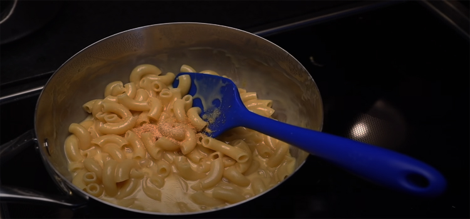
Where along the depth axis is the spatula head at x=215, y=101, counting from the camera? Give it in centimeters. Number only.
48.3

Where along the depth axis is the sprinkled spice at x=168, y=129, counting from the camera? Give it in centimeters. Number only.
45.4

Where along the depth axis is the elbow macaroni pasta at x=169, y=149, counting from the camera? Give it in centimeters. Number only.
45.0

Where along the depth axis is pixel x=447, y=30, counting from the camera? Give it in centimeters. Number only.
58.9

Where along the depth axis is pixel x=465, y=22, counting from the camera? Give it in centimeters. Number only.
58.8

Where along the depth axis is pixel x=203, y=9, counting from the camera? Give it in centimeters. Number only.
61.7

